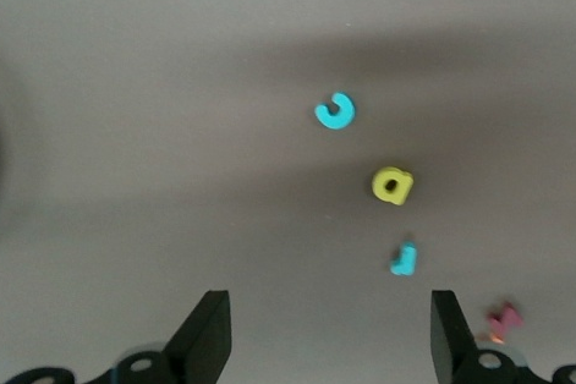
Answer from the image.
<question>Hey, is the yellow letter located at x=393, y=184 within 26 cm of your fingertips right now? True or false?</question>
<answer>True</answer>
